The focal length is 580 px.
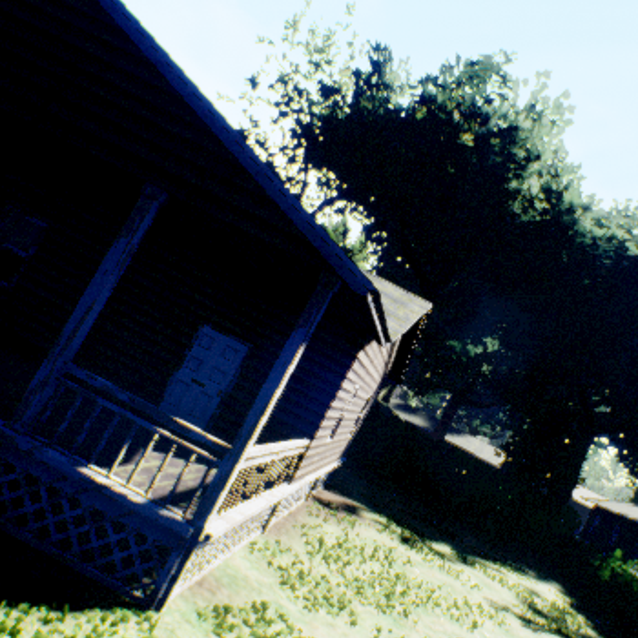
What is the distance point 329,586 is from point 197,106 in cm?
795

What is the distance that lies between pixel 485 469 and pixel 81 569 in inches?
947

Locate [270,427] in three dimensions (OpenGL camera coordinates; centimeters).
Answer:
(-90, -224, -1216)

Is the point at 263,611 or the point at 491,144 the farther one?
the point at 491,144

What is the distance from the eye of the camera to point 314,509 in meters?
16.0

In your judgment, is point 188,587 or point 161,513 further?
point 188,587

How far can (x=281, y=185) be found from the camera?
6.99m

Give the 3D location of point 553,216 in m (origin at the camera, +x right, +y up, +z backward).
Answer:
(15.73, 6.90, -37.35)

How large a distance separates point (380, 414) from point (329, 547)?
17.0m

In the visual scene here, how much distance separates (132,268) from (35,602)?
8.03 meters

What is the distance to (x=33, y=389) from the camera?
7667mm

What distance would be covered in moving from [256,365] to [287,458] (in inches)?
97.8

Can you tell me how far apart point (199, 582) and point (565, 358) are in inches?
1428

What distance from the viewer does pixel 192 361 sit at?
12664 mm

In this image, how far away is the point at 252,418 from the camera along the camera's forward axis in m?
7.19

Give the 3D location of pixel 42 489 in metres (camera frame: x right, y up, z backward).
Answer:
(-3.22, -2.06, -7.53)

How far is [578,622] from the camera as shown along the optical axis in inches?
685

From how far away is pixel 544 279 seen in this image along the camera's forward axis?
37.1m

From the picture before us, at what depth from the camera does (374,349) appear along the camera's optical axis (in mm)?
14335

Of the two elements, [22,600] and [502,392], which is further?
[502,392]

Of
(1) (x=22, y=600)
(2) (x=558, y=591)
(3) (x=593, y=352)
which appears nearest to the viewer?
(1) (x=22, y=600)

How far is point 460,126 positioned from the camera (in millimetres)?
40207

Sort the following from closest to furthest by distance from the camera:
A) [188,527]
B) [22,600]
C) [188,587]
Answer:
[22,600], [188,527], [188,587]
